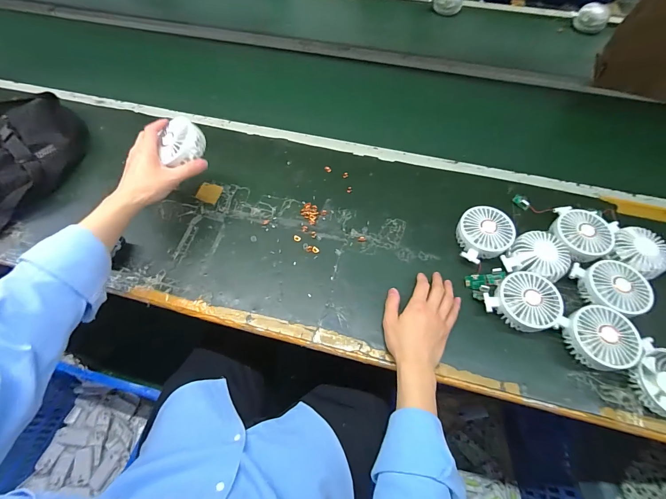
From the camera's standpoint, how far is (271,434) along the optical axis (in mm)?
509

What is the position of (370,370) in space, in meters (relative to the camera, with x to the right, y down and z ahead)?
(0.124, 0.401, 1.069)

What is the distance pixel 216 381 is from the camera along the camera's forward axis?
0.582m

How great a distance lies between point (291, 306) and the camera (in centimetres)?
51.8

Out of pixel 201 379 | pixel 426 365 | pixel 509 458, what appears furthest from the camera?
pixel 509 458

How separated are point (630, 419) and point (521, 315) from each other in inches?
7.18

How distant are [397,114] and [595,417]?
2.120ft

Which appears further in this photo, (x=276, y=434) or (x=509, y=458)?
(x=509, y=458)

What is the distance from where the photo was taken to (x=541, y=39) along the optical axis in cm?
96.2

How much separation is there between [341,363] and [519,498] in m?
0.598

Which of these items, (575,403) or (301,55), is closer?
(575,403)

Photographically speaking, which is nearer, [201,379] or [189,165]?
[189,165]

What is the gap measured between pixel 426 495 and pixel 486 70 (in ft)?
3.067

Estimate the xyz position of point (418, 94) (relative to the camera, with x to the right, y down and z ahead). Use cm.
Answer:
(20.3, -36.7, 76.4)

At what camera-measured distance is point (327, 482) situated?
18.79 inches

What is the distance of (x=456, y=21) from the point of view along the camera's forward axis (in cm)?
101.1

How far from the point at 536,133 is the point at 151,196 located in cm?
78.9

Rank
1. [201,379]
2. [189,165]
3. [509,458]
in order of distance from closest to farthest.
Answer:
[189,165] < [201,379] < [509,458]

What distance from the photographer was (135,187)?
0.470 metres

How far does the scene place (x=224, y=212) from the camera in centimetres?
60.4

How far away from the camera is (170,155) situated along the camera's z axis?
0.498m

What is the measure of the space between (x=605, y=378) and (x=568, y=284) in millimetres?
142

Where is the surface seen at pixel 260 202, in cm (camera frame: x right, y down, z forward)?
(-13.9, -8.9, 61.4)
